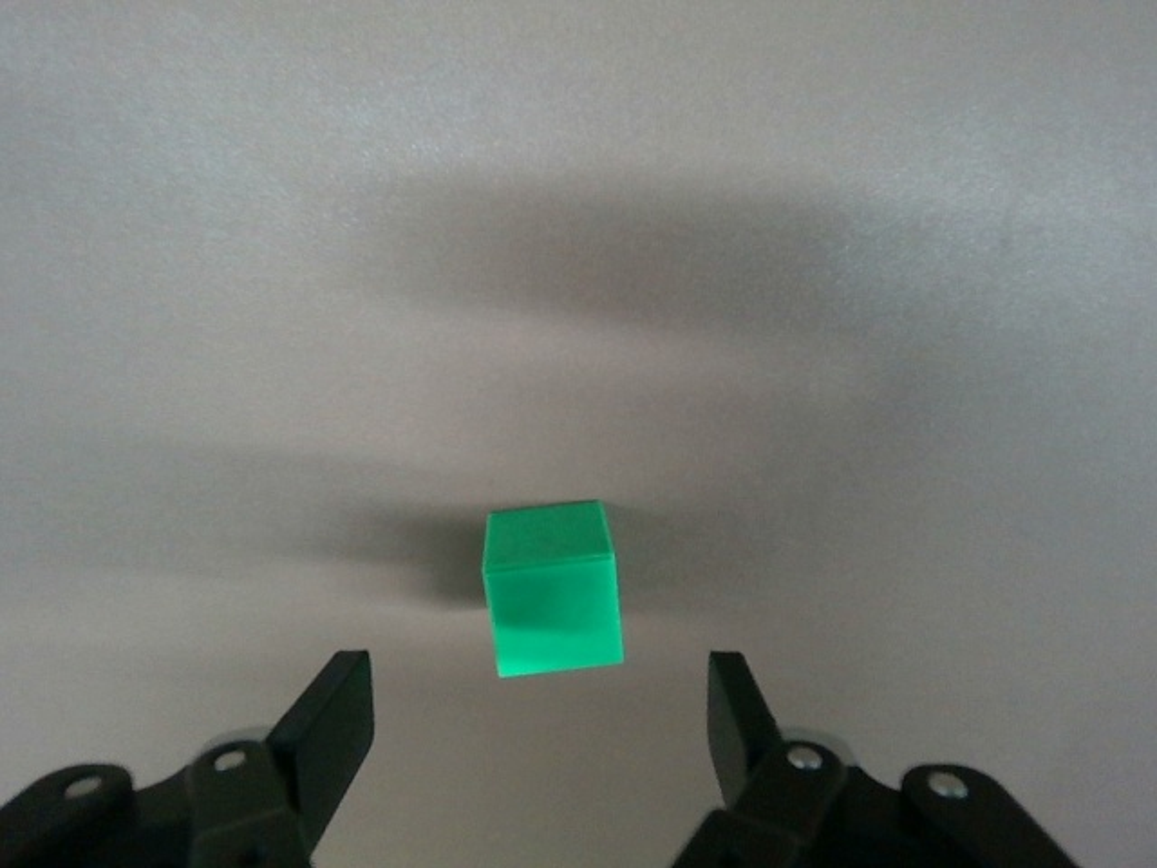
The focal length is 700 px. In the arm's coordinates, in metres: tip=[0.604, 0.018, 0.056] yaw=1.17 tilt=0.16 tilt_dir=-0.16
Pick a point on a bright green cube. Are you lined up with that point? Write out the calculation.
Bright green cube: at (548, 561)
Spot straight below the gripper: (541, 661)
Error right in the picture: about 0.003 m
Error up in the picture: about 0.028 m
Picture right, in the arm's axes = (cos(yaw), sin(yaw)) = (cos(1.17), sin(1.17)) = (0.390, 0.921)
Picture up, in the arm's axes = (-sin(yaw), cos(yaw)) = (-0.921, 0.390)
Move = error right * picture right + error up * picture up = 0.003 * (0.390, 0.921) + 0.028 * (-0.921, 0.390) = (-0.025, 0.014) m
Goal = tip + move = (0.604, 0.018) + (-0.025, 0.014) = (0.579, 0.032) m
Distance to move = sqrt((-0.025)^2 + 0.014^2) = 0.029 m
Lined up (within 0.02 m)? 0.029 >= 0.02, so no
